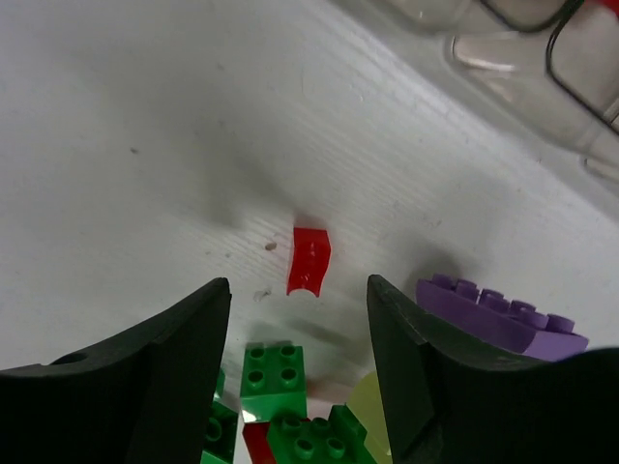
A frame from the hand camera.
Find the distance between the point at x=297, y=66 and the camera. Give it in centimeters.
approx. 14.5 centimeters
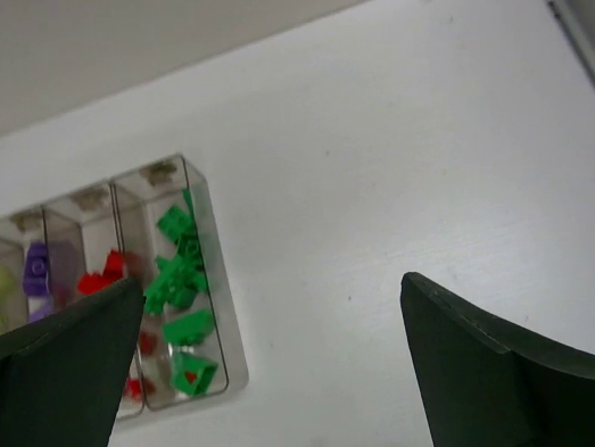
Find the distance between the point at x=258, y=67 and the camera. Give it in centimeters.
approx. 52.6 centimeters
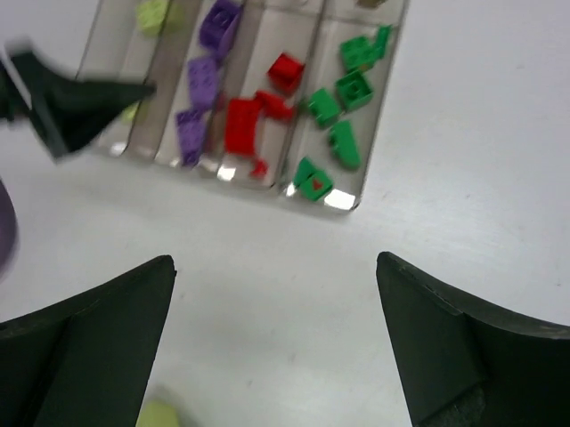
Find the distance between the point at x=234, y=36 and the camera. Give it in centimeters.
approx. 39.1 centimeters
